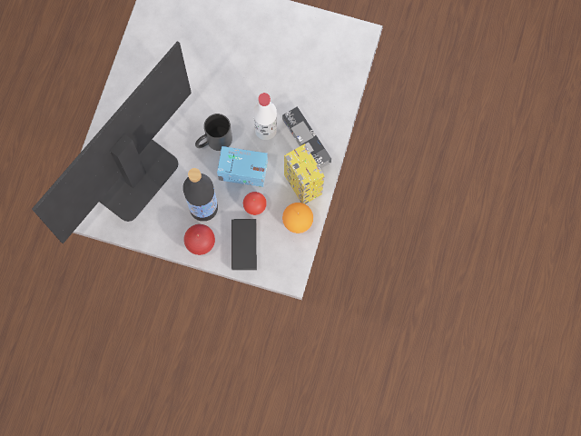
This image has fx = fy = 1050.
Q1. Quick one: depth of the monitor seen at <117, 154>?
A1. Around 2.53 metres.

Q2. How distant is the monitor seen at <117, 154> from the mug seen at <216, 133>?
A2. Around 0.38 metres, point to point.

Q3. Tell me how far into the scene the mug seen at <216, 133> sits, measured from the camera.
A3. Around 2.84 metres.

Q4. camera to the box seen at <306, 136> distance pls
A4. That's 2.81 metres.

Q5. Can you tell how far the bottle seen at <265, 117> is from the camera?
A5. That's 2.69 metres.

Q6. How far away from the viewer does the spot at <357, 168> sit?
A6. Estimated at 3.79 metres.

